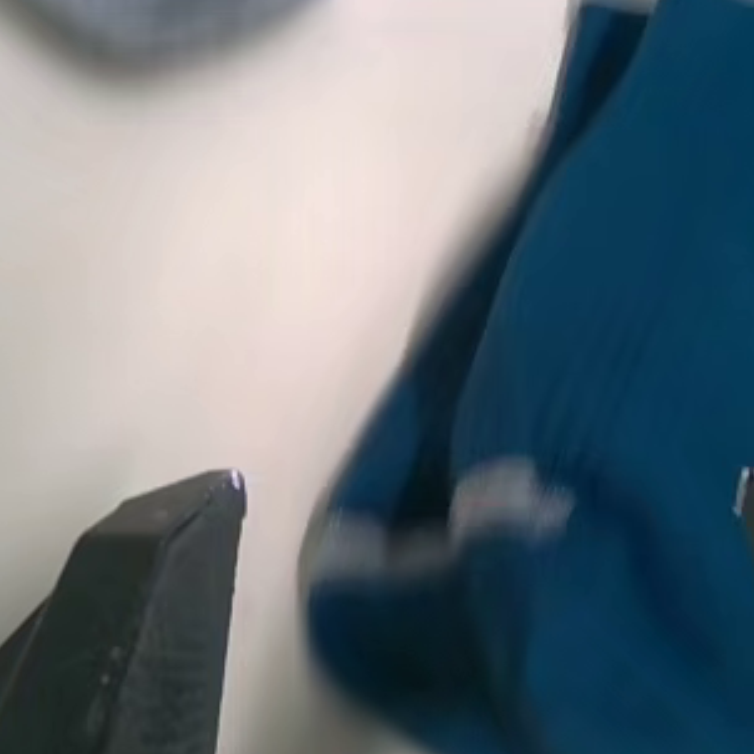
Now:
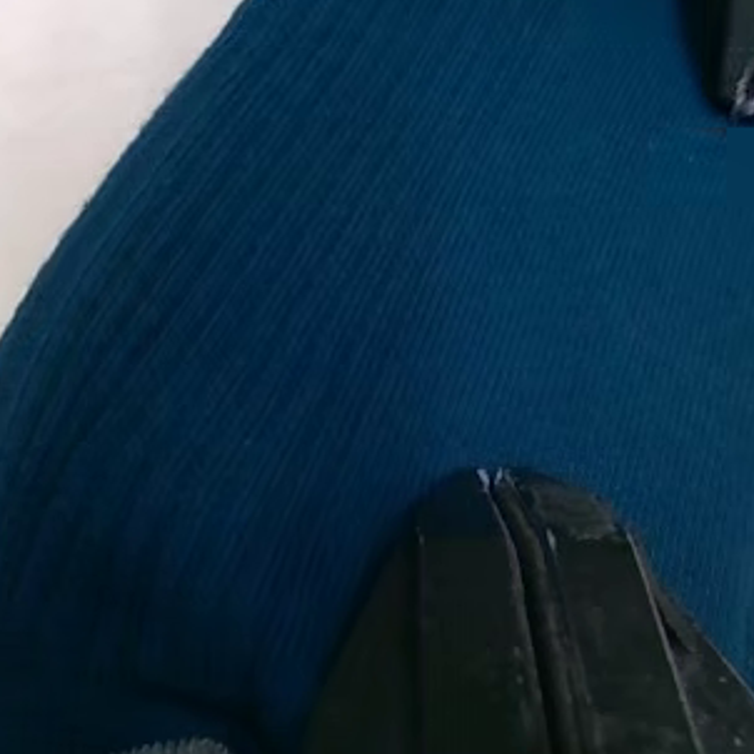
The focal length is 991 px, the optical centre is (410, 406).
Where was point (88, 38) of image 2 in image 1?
[445, 98]
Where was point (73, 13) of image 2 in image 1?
[436, 75]
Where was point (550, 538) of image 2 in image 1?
on the gripper
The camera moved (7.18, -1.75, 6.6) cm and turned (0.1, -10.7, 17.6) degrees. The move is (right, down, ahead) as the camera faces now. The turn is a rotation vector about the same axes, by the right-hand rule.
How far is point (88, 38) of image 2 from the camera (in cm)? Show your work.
Same point in image 1: (445, 98)
Lens distortion: small
Corrected for the turn = (445, 98) rotated by (-0.1, 10.7, -17.6) degrees = (533, 71)
Disparity in x = 533 - 88 = 445 px
Pixels from centre = 533 - 410 = 123 px
Depth = (focal length * move right - pixels from centre * move ahead) / disparity = (991 * 7.18 - 123 * 6.6) / 445 = (7115.38 - 811.8) / 445 = 6303.58 / 445 = 14.2 cm
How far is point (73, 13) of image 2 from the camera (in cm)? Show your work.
Same point in image 1: (436, 75)
Lens distortion: small
Corrected for the turn = (436, 75) rotated by (-0.1, 10.7, -17.6) degrees = (518, 52)
Disparity in x = 518 - 73 = 445 px
Pixels from centre = 518 - 410 = 108 px
Depth = (focal length * move right - pixels from centre * move ahead) / disparity = (991 * 7.18 - 108 * 6.6) / 445 = (7115.38 - 712.8) / 445 = 6402.58 / 445 = 14.4 cm
